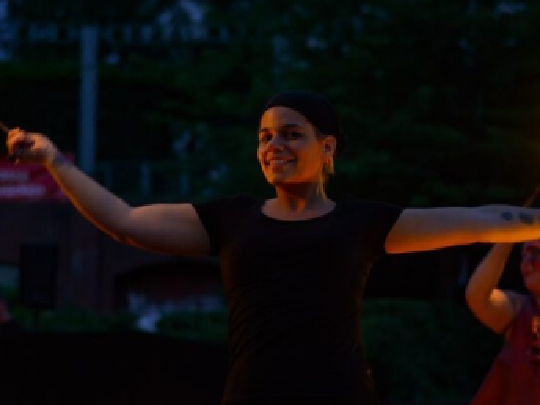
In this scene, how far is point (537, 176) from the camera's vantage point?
55.8 feet

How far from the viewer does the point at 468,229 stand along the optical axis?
3.86m

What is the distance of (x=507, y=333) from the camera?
662cm

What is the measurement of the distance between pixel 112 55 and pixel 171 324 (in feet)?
60.7

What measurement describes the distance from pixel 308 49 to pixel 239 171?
220cm

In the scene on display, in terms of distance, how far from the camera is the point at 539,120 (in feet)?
55.9

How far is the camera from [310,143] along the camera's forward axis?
3.80m

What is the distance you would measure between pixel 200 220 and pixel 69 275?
28043 mm

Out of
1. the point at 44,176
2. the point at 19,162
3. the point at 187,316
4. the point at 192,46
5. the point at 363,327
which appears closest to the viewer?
the point at 19,162

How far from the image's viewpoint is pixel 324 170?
3.98 meters

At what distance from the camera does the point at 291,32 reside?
61.1ft

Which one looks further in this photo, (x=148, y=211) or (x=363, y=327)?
(x=363, y=327)

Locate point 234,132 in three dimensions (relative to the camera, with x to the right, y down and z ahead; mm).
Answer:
(-578, -1144, 19547)

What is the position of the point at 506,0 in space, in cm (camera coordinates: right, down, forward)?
(340, -291, 1713)

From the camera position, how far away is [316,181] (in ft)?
12.5

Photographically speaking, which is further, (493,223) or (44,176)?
(44,176)

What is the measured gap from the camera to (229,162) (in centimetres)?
1922

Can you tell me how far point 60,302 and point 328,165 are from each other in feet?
91.0

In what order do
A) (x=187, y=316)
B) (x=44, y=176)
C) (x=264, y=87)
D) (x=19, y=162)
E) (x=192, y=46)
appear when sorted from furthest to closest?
(x=192, y=46) > (x=44, y=176) > (x=187, y=316) > (x=264, y=87) > (x=19, y=162)

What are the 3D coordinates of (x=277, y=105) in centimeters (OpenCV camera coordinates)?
(2, -31, 380)

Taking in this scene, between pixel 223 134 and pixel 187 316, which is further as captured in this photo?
pixel 187 316

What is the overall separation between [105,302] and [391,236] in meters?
28.2

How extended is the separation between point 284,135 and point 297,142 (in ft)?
0.15
